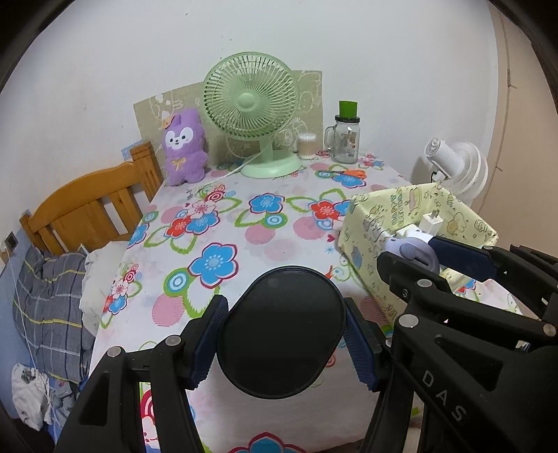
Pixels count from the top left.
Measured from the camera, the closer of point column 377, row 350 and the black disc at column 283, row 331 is point column 377, row 350.
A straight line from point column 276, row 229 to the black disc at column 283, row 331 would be 288 mm long.
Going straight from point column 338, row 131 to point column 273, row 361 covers 596 mm.
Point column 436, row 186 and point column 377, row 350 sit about 349 mm from each other.
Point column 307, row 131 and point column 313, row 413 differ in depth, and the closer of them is point column 313, row 413.
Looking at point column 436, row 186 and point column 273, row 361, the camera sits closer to point column 273, row 361.
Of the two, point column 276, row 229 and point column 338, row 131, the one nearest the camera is point column 276, row 229.
